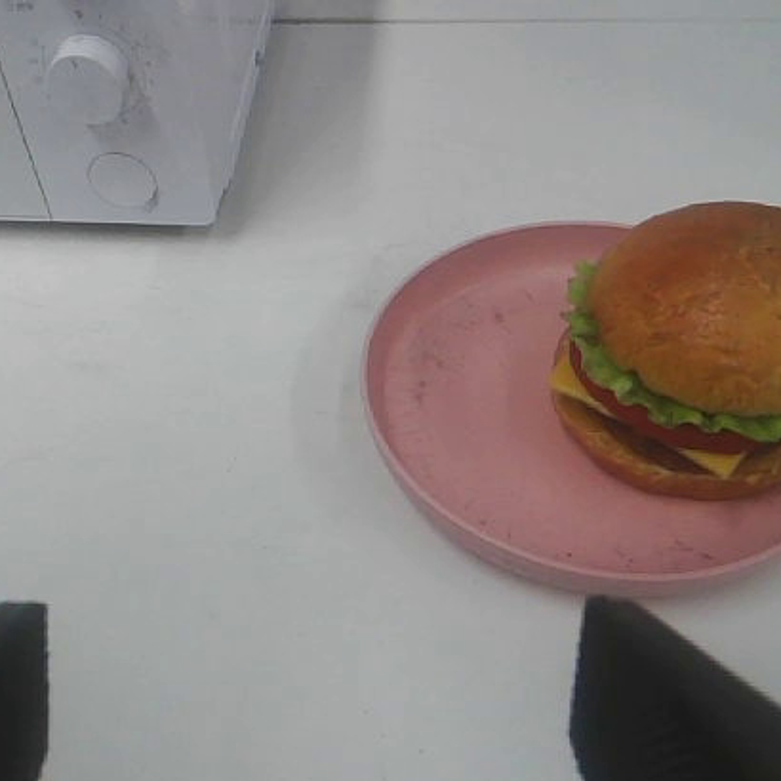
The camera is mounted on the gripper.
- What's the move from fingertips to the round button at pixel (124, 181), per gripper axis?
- Estimate: 9.1 centimetres left, 1.0 centimetres up and 41.9 centimetres forward.
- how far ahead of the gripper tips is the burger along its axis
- I'd say 23.3 centimetres.
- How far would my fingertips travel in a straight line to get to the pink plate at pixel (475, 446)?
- approx 32.1 centimetres
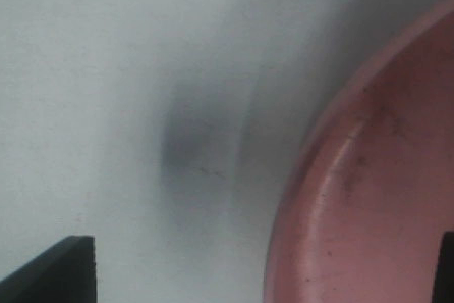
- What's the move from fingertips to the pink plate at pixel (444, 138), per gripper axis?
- Estimate: 6.0 centimetres right, 1.3 centimetres up and 5.5 centimetres forward.
